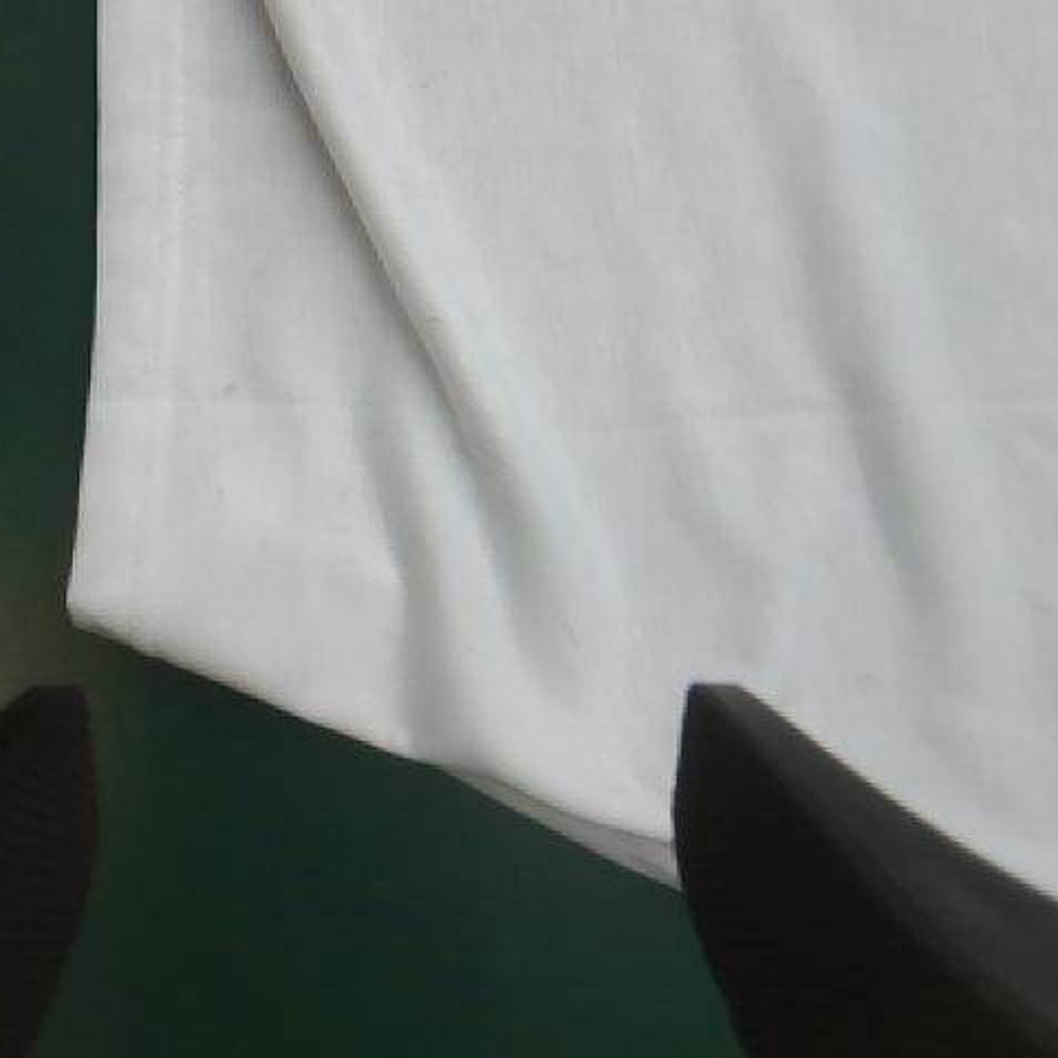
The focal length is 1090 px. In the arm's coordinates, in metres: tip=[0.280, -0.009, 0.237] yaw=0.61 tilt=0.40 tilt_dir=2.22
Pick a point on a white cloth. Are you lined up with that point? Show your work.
White cloth: at (578, 358)
Where the gripper would land: (398, 619)
Error right in the image ≈ 0.048 m
Error up in the image ≈ 0.065 m
Image right, in the arm's axes = (cos(yaw), sin(yaw)) = (cos(0.61), sin(0.61)) = (0.820, 0.573)
Image up, in the arm's axes = (-sin(yaw), cos(yaw)) = (-0.573, 0.820)
Move = error right × image right + error up × image up = 0.048 × (0.820, 0.573) + 0.065 × (-0.573, 0.820) = (0.002, 0.081) m
Target = tip + move = (0.280, -0.009) + (0.002, 0.081) = (0.282, 0.072) m
Length of the move = √(0.002² + 0.081²) = 0.081 m
Lined up (within 0.02 m)? 0.081 ≥ 0.02, so no
